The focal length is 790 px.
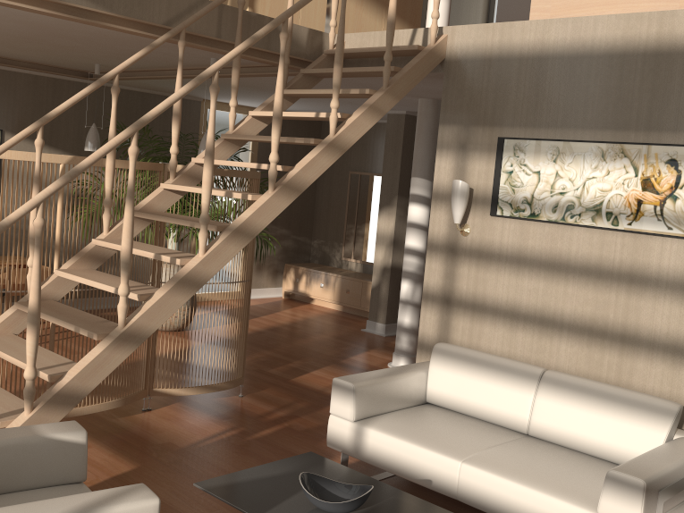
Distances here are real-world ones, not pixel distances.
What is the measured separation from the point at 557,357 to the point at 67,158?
3042mm

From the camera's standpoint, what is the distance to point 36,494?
299 cm

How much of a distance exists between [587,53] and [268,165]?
6.30 ft

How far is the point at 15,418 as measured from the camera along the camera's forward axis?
3.48 meters

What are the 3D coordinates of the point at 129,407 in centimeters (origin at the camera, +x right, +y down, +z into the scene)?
(-142, 101, 537)

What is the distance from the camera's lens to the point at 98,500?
8.40 feet

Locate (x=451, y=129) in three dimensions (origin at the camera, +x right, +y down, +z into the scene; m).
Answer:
(0.71, -0.83, 5.11)

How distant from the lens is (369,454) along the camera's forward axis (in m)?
4.14

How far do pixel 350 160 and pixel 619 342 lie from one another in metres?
6.38

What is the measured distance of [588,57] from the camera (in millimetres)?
4437

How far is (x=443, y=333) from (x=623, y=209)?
146 centimetres

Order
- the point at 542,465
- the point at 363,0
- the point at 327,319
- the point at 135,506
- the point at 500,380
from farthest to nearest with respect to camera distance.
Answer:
the point at 327,319 > the point at 363,0 > the point at 500,380 > the point at 542,465 > the point at 135,506

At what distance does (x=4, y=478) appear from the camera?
3.00 m

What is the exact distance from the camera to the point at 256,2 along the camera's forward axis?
259 inches

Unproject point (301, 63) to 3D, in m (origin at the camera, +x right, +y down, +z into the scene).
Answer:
(-0.29, -1.40, 5.74)

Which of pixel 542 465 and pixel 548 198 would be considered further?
pixel 548 198

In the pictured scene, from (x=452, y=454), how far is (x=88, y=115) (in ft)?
19.6

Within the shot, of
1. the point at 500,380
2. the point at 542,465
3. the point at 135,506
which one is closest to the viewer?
the point at 135,506

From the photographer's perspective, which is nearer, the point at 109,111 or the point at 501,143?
the point at 501,143

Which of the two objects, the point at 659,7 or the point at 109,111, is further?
the point at 109,111

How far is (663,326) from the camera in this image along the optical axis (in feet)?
13.7

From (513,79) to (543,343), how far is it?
1.61m

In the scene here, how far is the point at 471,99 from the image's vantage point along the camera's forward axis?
16.4ft
